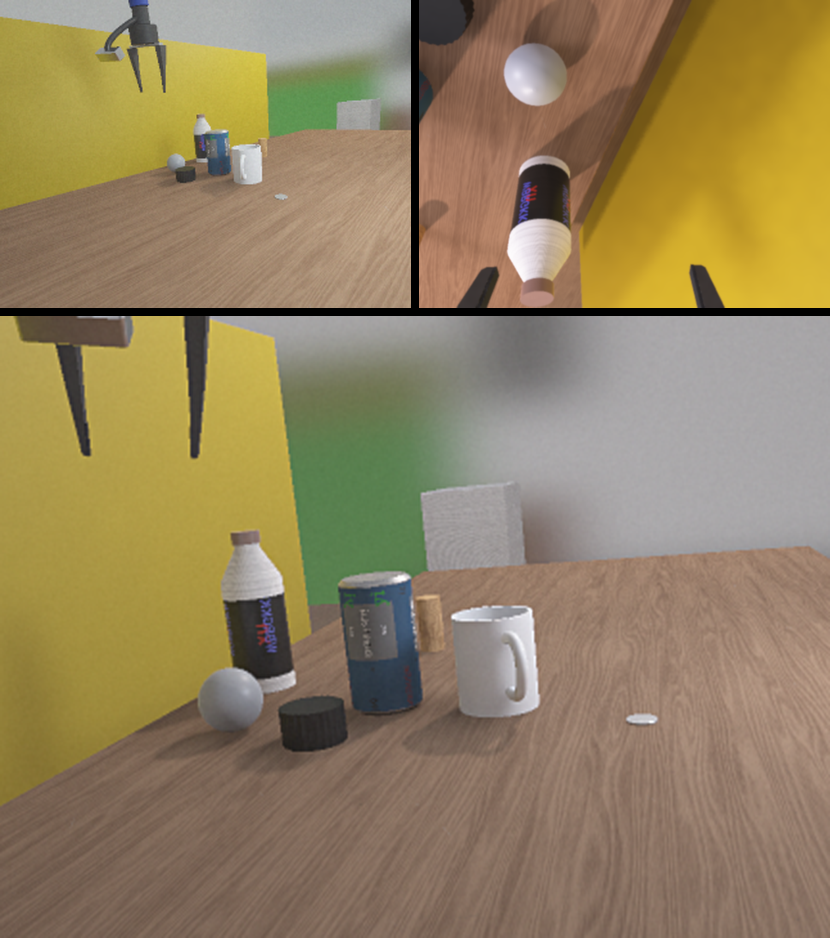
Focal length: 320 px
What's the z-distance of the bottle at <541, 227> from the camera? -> approximately 321 millimetres
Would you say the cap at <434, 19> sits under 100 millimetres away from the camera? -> no
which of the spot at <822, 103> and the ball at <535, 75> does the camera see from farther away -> the spot at <822, 103>
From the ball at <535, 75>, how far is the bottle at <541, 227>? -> approximately 148 millimetres
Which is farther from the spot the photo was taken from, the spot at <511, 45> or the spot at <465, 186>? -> the spot at <465, 186>
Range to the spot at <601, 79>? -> approximately 347 millimetres
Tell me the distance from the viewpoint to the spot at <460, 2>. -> approximately 254 millimetres
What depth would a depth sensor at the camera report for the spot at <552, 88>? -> approximately 288 millimetres
